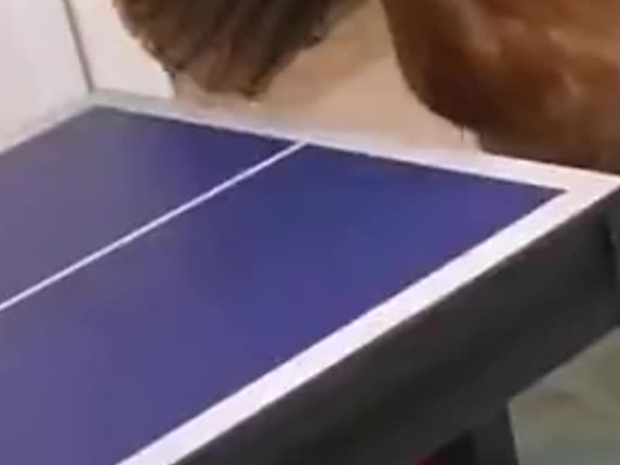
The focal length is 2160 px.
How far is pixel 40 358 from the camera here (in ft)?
3.75

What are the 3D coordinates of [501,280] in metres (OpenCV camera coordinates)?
(0.10, 0.02, 1.11)

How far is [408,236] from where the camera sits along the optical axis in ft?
3.90

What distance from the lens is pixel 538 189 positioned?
121 centimetres

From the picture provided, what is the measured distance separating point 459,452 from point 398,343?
0.21 metres

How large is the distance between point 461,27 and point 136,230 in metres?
0.26

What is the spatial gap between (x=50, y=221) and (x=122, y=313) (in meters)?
0.18

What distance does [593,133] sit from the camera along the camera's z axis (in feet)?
4.62

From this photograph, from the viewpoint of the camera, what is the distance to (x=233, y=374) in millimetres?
1073

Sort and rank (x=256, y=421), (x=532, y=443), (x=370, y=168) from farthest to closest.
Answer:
(x=532, y=443)
(x=370, y=168)
(x=256, y=421)

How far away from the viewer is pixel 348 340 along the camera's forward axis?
1.06 m

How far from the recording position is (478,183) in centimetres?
124

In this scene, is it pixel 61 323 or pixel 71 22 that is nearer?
pixel 61 323

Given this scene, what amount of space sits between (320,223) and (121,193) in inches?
7.2

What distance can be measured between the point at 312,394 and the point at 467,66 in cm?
42

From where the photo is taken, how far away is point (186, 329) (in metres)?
1.14

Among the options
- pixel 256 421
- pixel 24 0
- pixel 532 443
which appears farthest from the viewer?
pixel 24 0

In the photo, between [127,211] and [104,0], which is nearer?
[127,211]

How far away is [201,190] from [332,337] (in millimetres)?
283

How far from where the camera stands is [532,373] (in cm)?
112

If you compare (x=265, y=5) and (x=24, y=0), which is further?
(x=24, y=0)

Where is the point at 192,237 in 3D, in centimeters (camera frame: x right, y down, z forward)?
(-7, 0, 126)

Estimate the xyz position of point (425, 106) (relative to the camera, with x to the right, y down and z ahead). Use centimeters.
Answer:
(8, -9, 147)
